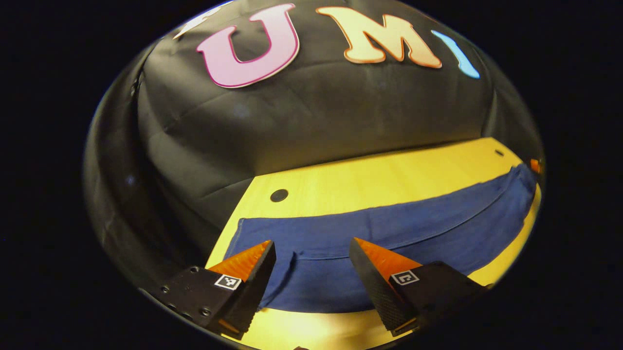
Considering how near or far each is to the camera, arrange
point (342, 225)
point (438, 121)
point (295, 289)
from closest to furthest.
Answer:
point (295, 289) → point (342, 225) → point (438, 121)

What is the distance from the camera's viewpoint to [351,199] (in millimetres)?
339

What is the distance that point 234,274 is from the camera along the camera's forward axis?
0.255ft

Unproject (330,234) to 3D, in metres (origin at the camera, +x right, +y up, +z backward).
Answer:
(0.035, -0.114, -0.260)

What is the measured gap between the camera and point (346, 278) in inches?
6.93

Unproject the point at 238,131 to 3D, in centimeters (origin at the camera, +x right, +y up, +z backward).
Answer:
(-21.9, 15.8, -41.5)

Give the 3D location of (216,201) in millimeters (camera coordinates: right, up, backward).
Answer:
(-434, -123, -616)

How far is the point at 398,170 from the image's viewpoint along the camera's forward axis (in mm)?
380

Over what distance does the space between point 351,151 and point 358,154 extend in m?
0.026

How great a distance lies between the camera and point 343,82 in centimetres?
30.9

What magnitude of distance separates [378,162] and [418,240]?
307 millimetres

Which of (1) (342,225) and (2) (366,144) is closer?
(1) (342,225)

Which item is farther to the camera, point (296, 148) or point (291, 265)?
point (296, 148)

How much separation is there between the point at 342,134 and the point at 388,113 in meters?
0.149

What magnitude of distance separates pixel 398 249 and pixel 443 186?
0.227 meters

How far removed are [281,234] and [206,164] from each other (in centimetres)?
44.1

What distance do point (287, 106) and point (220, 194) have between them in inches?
19.82

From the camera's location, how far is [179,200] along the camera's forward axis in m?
0.499

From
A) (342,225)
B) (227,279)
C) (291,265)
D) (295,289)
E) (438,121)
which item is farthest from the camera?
(438,121)

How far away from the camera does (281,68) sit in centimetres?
28.3

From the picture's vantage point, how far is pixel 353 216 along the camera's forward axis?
0.926 ft

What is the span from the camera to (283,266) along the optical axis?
22.0cm

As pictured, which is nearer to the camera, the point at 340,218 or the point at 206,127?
the point at 340,218
